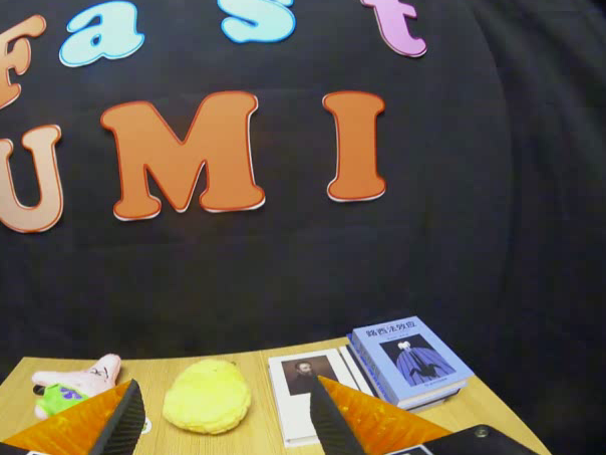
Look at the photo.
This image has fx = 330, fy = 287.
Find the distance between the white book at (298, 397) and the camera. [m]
0.546 meters
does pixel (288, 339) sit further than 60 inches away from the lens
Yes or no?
No
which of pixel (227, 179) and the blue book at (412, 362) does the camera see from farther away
Pixel (227, 179)
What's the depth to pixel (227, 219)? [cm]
79.6 centimeters
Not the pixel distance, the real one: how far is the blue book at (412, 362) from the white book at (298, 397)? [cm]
22.9 centimeters
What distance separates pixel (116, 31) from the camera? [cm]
62.7 centimeters
